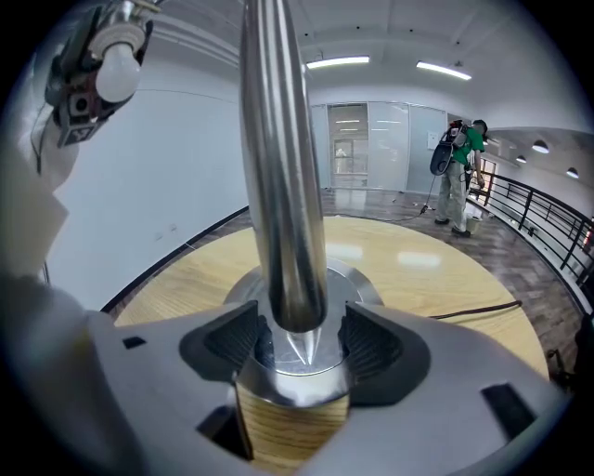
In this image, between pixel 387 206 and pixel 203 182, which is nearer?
pixel 203 182

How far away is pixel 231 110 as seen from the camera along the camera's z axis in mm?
1966

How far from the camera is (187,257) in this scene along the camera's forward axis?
0.237 metres

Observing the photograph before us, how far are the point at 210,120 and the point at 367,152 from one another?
11.972 feet

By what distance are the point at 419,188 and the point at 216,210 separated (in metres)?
4.886

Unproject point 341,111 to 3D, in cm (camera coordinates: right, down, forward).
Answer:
(114.5, -330.3, 294.5)

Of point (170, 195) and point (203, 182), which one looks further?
point (203, 182)

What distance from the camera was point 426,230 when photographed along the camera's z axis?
1.504 meters

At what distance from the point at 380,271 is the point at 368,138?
4217mm

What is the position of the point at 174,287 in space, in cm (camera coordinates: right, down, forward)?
(-19.8, 8.5, 17.1)

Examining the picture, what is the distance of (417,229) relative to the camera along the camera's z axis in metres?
1.561

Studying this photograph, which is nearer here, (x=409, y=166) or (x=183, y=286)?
(x=183, y=286)

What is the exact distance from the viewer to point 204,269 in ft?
0.690

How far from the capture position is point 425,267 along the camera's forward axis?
17.2cm

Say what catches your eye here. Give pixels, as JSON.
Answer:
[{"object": "bulb", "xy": [120, 56]}]

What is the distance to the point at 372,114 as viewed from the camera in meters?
2.695

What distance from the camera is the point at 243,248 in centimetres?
25.8

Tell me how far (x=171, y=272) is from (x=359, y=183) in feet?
14.089
